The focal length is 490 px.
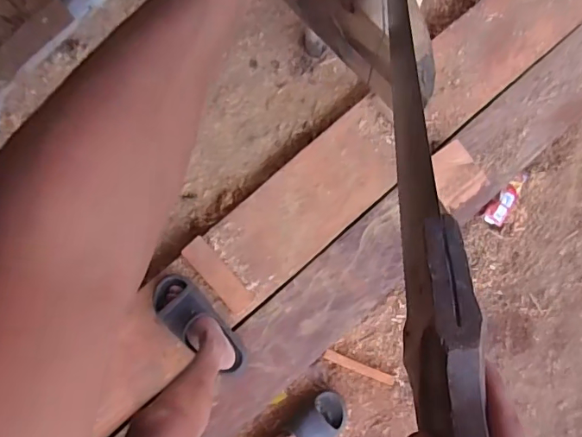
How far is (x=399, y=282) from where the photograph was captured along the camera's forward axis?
4.048 ft

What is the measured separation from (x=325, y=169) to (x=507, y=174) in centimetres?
47.1

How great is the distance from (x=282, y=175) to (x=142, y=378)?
1.947 feet

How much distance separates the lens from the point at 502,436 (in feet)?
0.696

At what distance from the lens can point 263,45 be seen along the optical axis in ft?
4.427

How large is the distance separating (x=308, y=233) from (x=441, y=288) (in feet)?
3.230

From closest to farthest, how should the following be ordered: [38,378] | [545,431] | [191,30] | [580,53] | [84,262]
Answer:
[38,378] < [84,262] < [191,30] < [545,431] < [580,53]

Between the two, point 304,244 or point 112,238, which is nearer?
point 112,238

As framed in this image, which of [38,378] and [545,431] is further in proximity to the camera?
[545,431]

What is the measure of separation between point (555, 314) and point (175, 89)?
1.256 m

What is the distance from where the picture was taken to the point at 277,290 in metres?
1.210

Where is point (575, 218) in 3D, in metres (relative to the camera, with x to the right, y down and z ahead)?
(0.777, 0.001, 1.255)

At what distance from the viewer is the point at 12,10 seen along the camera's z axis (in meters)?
0.511

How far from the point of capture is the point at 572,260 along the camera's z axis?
1.237 m

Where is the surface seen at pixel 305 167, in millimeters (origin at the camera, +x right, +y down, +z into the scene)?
(41, -121, 1240)

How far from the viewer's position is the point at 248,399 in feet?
3.841

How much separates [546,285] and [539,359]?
0.654 feet

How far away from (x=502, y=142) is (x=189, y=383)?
952mm

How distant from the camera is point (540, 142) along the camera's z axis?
4.066 feet

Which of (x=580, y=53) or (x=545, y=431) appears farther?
(x=580, y=53)

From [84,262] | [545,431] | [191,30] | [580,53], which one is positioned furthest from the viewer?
[580,53]

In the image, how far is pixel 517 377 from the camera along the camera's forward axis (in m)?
1.193

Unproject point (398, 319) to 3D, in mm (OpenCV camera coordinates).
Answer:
(284, 266, 1239)
